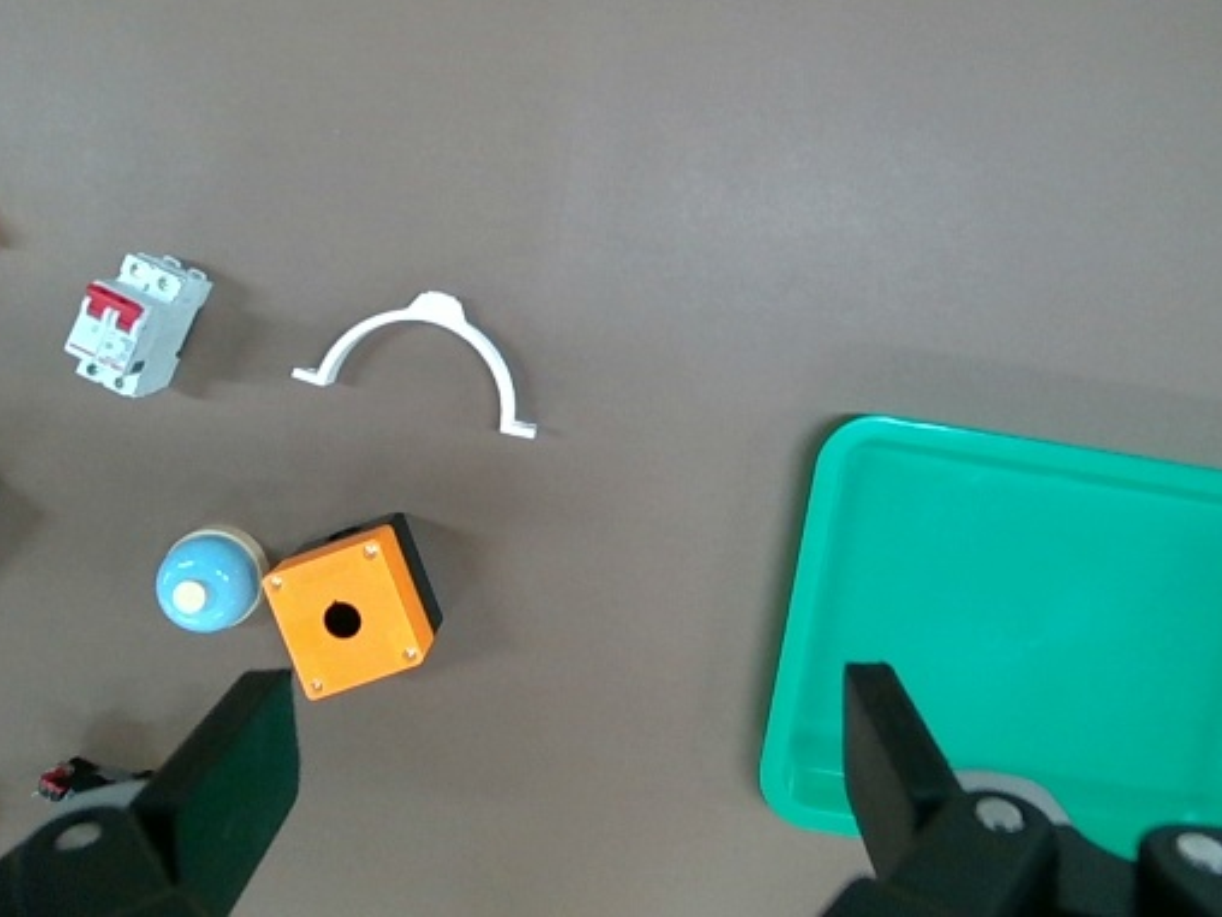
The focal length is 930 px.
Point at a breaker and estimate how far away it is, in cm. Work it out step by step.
Location: (135, 316)
Edge pixels: (106, 388), (161, 258)
Size in the image = √((161 - 106)² + (388 - 258)²) = 141 px
Real size ≈ 8.2 cm
Depth = focal length × real size / size in the image = 930 × 8.2 / 141 = 54.1 cm
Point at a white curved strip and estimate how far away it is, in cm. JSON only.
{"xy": [436, 309], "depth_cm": 56.7}
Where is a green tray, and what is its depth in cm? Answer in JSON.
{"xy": [1102, 626], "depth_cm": 59.4}
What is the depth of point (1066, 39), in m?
0.57
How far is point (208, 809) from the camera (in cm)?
11.8
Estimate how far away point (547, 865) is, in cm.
61.0
